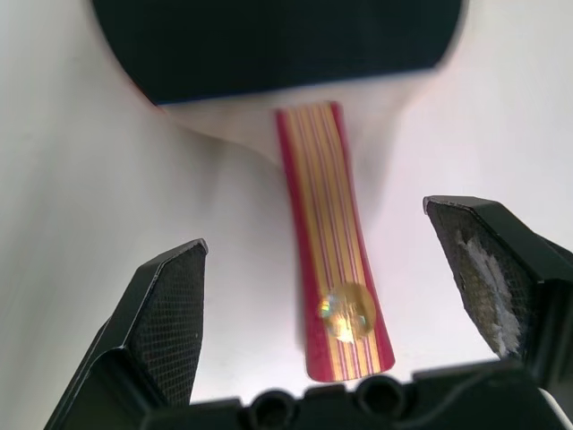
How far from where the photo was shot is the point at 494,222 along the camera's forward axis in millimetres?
72

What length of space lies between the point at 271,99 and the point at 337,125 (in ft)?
0.119

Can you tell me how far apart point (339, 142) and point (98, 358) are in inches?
3.88

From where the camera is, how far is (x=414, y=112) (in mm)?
158

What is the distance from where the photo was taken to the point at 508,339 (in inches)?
2.72

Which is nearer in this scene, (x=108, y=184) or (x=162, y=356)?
(x=162, y=356)

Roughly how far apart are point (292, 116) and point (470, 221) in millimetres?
71

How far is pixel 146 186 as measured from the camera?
0.143 metres

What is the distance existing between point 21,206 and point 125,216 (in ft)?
0.128

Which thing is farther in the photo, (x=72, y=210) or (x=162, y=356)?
(x=72, y=210)

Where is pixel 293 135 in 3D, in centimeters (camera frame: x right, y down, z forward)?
(0.4, -2.8, 12.4)

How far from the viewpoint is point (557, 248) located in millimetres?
65

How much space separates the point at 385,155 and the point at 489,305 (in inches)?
3.59

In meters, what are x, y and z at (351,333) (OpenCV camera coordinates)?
(0.024, 0.040, 0.120)

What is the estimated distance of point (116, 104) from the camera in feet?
0.461

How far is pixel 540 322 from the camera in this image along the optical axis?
0.061m

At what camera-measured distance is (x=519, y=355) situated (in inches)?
2.60

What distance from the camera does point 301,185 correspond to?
0.403 ft

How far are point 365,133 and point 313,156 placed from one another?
0.040 m

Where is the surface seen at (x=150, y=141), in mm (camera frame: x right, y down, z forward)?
(-53, -30, 143)

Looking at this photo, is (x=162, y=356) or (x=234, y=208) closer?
(x=162, y=356)
